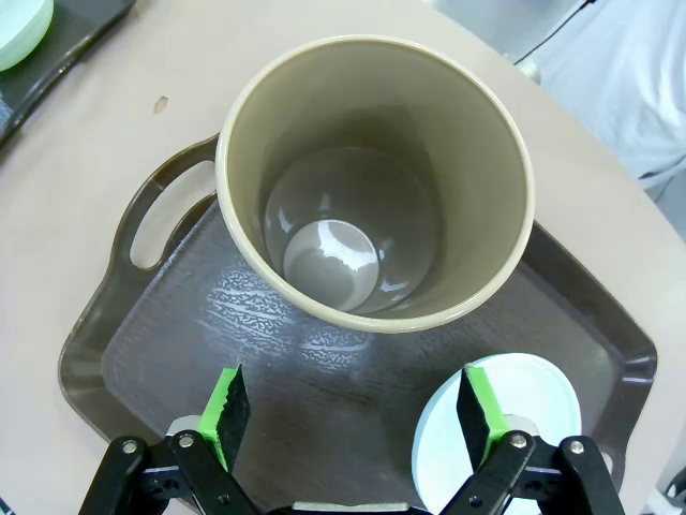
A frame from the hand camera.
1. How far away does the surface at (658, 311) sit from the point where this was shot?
~28.8 centimeters
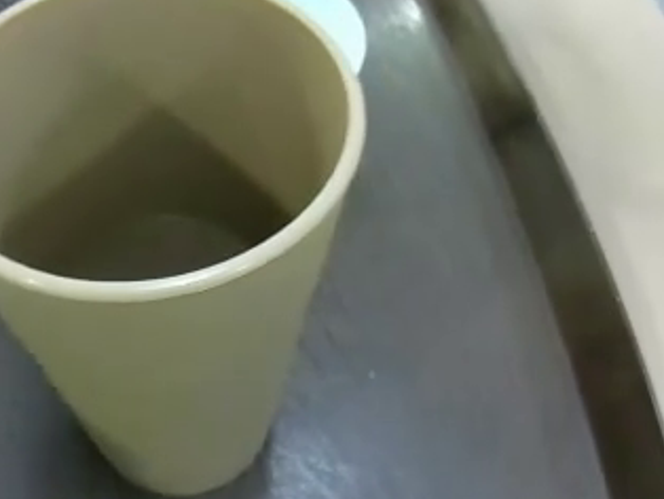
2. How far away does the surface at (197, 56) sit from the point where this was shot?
~17.8 centimeters
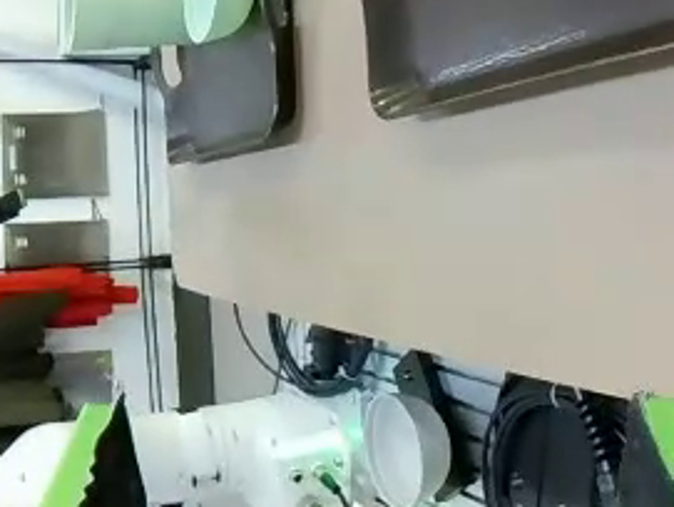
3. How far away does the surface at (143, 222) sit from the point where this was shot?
~461.3 centimeters
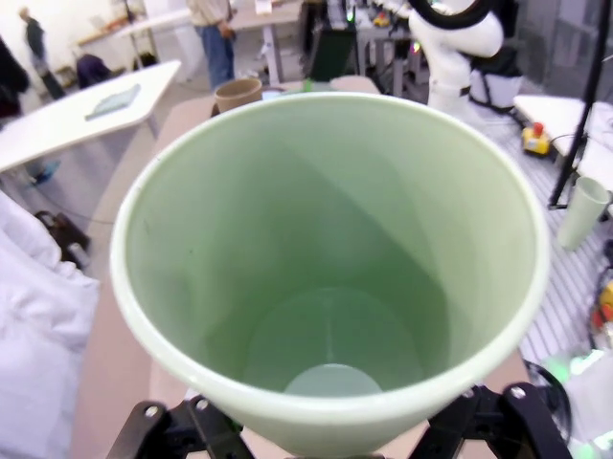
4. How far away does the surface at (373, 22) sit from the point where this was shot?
~198.5 centimeters
